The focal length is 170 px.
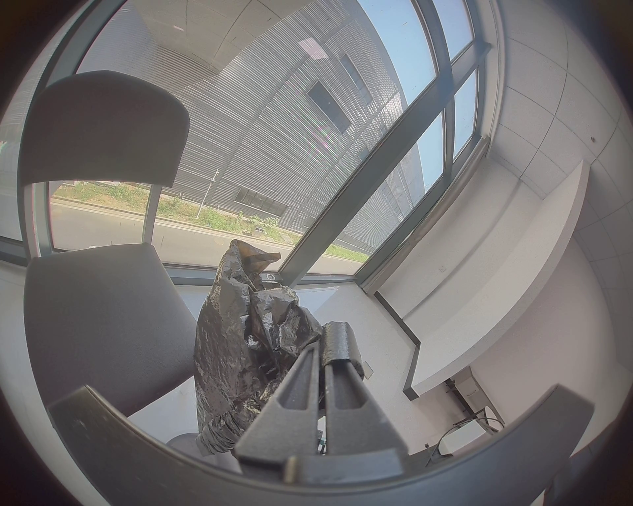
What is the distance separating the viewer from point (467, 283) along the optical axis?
75.18 inches

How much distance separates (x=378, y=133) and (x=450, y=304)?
240.7 centimetres

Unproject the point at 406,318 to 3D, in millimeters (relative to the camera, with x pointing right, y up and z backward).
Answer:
(1370, -983, -2328)

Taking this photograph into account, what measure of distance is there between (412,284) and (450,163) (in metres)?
1.77

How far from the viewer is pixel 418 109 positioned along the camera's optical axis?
2.676ft

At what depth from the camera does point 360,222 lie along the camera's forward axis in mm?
1547

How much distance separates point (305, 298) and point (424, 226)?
1831 mm

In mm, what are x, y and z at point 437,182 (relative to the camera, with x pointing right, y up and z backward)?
(1675, 1001, -1960)

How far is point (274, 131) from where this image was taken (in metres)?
0.60

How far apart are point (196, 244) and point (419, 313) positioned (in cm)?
277.0

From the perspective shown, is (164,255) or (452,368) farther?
(452,368)

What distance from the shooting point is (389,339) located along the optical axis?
1.82m

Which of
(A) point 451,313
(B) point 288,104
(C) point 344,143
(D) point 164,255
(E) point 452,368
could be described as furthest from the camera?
(A) point 451,313

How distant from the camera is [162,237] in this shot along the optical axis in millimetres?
618

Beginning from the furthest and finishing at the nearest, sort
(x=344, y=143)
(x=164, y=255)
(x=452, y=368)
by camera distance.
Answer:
(x=452, y=368) → (x=344, y=143) → (x=164, y=255)

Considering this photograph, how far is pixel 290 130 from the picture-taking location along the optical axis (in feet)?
2.09

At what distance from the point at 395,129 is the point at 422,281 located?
6.907ft

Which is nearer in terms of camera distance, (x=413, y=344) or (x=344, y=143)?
(x=344, y=143)

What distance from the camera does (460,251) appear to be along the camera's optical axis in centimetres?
200.5

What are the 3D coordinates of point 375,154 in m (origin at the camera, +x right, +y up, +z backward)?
(0.375, 0.640, -0.973)

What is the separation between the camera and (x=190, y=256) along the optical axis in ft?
2.57

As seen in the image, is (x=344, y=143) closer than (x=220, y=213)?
No

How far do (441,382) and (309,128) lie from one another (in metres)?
2.02
